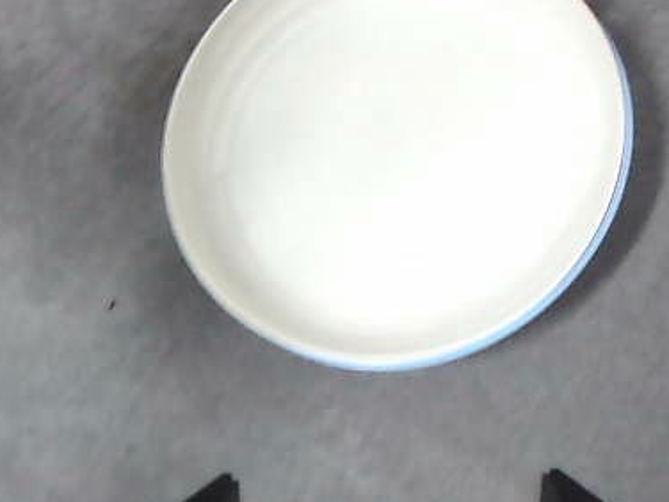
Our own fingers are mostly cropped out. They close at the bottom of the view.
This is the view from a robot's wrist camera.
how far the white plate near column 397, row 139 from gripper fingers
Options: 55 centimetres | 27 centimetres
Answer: 27 centimetres
